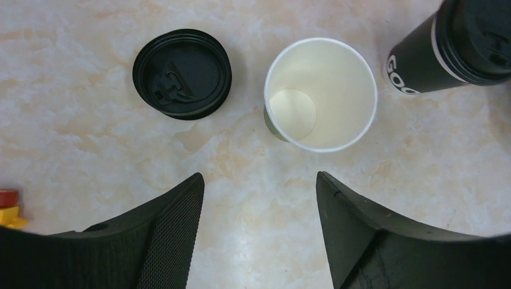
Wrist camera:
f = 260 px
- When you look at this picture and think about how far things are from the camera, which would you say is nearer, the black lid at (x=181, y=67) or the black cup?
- the black cup
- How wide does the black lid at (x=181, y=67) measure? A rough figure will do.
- about 9 centimeters
